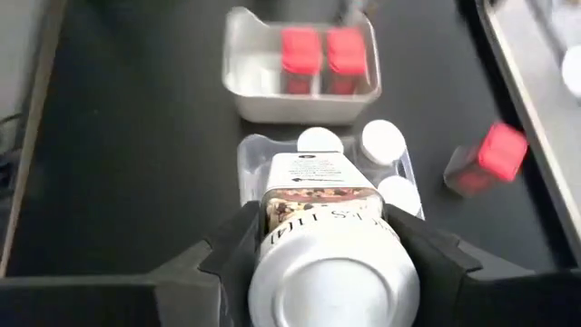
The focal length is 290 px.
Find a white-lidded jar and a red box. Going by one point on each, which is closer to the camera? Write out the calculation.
White-lidded jar: at (336, 280), depth ≈ 7.5 cm
Red box: at (301, 40), depth ≈ 39.2 cm
Compare the depths: 7.5 < 39.2
Answer: white-lidded jar
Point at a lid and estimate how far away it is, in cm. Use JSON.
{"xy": [503, 149], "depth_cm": 35.6}
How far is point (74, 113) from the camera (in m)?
0.43
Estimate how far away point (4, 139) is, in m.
0.39
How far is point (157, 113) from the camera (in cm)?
43.6
